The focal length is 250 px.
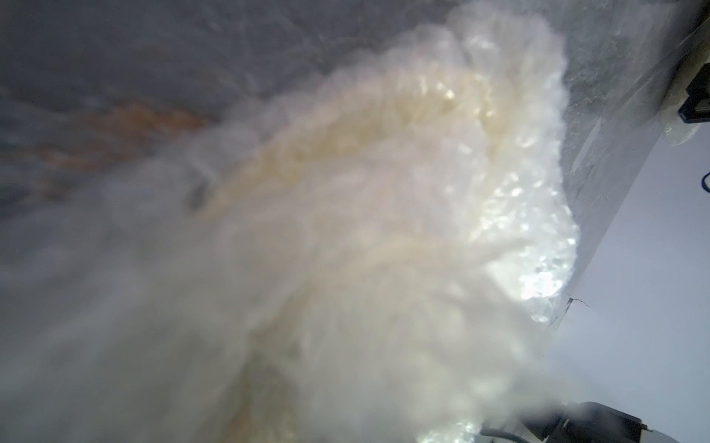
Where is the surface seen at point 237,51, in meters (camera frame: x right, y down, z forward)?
(-0.023, -0.030, 0.048)

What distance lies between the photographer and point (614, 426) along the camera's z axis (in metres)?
0.28

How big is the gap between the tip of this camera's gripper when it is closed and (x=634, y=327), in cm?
71.6

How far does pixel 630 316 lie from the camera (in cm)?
50.4

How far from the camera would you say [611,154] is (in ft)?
0.85

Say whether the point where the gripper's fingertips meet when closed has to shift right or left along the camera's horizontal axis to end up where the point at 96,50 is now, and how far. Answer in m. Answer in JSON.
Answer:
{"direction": "left", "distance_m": 0.039}

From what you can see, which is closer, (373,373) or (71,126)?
(71,126)

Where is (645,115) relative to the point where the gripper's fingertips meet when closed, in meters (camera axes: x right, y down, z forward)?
(0.351, -0.167, 0.204)

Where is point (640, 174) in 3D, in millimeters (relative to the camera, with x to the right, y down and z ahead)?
(542, -78, 471)

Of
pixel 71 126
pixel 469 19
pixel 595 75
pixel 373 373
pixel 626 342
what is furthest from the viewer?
pixel 626 342

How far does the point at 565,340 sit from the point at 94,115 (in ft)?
2.69

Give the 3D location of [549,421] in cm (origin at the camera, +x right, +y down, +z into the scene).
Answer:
(25.0, 24.6, 31.9)

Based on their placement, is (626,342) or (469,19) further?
(626,342)

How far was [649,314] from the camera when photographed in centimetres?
48.7

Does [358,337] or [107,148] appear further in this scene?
[358,337]

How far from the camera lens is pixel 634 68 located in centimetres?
19.3

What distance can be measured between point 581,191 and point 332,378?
0.910ft

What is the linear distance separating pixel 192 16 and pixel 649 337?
801 millimetres

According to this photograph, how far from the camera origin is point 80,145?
0.138 feet

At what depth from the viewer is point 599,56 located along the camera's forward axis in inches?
5.68

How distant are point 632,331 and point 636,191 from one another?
268 millimetres

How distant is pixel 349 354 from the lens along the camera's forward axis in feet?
0.27

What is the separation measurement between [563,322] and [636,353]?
0.392 feet

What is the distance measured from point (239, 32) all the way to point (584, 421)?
46.6cm

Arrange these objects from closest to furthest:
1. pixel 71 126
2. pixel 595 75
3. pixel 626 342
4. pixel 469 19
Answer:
pixel 71 126, pixel 469 19, pixel 595 75, pixel 626 342

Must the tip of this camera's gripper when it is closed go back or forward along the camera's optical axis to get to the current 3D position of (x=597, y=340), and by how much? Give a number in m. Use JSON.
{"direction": "forward", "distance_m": 0.448}

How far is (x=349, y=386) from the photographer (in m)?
0.07
